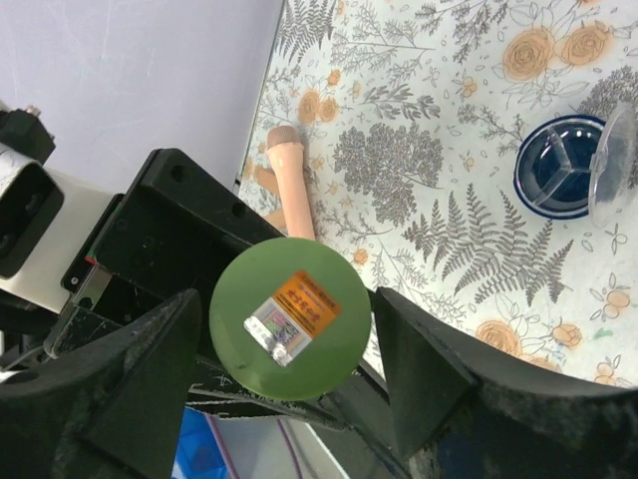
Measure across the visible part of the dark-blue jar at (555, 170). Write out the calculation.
Physical span ≈ 7.3 cm
Opposite edges: (546, 216), (566, 115)
Span in pixels = √((566 - 546)² + (216 - 115)²) = 103 px
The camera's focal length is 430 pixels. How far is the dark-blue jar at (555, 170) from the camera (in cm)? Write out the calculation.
Depth = focal length × physical span / span in pixels = 430 × 7.3 / 103 = 30.5 cm
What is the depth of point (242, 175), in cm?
74.1
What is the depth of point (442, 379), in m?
0.086
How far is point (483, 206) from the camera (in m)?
0.372
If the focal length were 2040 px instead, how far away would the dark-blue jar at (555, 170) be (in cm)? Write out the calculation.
Depth = focal length × physical span / span in pixels = 2040 × 7.3 / 103 = 144.6 cm
